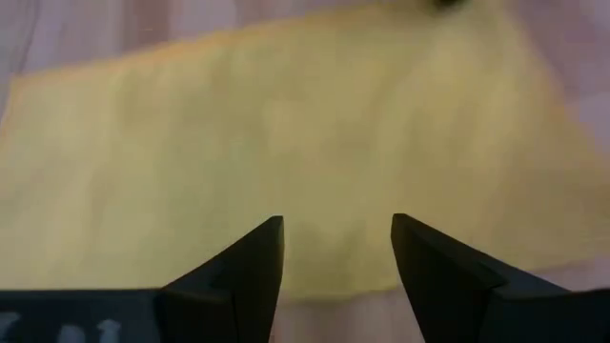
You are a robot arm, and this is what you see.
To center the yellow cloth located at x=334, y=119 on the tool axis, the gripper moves 0.2 centimeters to the right and 2.9 centimeters up.
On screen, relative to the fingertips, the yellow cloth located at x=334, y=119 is higher.
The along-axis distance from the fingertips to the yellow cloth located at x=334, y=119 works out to 5.3 centimeters.
